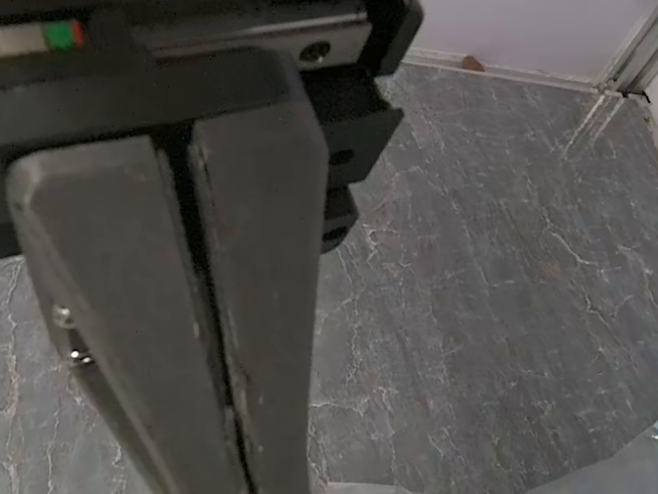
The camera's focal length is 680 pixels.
| pixel (78, 70) camera range | 0.10 m |
| camera range to pixel (570, 334) | 0.56 m |
| camera depth of pixel (210, 85) | 0.10 m |
| farther item, pixel (522, 124) vs pixel (199, 364) | pixel (522, 124) |
